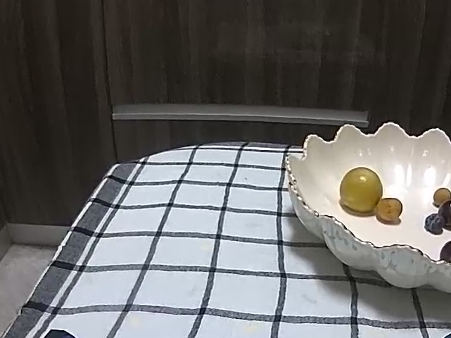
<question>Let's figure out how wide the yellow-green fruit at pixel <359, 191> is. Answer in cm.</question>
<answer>Approx. 5 cm</answer>
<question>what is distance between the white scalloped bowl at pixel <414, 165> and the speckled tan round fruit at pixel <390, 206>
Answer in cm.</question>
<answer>Approx. 11 cm</answer>
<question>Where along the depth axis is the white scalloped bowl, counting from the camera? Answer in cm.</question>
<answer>Approx. 52 cm</answer>
